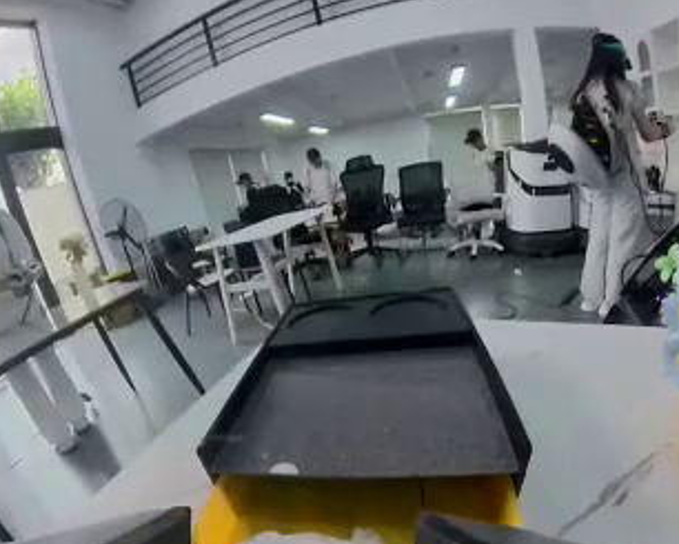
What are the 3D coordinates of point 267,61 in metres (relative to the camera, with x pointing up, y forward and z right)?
(2.619, 3.922, -0.808)

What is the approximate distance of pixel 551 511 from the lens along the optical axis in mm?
179

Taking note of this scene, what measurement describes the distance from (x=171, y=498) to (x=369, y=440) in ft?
0.610

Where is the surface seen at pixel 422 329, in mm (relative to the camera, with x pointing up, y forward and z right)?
(-49, 293, 74)

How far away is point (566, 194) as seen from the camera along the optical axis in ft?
9.361

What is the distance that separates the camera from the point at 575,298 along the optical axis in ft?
6.761

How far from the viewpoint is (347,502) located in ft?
0.659

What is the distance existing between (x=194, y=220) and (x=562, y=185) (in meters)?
5.316

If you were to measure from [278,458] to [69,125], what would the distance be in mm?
5136

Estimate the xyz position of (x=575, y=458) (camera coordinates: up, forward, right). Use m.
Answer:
(-0.137, 0.217, 0.196)

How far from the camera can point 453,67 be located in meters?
4.373

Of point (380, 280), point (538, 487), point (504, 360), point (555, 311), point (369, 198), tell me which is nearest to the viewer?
point (538, 487)

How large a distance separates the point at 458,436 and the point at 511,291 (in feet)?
8.084

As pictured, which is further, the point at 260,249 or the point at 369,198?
the point at 369,198

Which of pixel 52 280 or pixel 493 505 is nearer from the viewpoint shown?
pixel 493 505

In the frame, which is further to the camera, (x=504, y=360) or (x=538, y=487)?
(x=504, y=360)

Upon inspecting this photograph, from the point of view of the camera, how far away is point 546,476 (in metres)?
0.208

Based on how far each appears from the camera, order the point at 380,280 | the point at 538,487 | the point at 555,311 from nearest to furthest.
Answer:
the point at 538,487 → the point at 555,311 → the point at 380,280

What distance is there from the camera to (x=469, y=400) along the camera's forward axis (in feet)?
0.700

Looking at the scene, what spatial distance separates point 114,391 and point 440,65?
5204 millimetres

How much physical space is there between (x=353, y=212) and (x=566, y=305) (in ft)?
7.613

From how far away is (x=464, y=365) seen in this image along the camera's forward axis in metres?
0.254

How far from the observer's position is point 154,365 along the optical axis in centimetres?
220.8
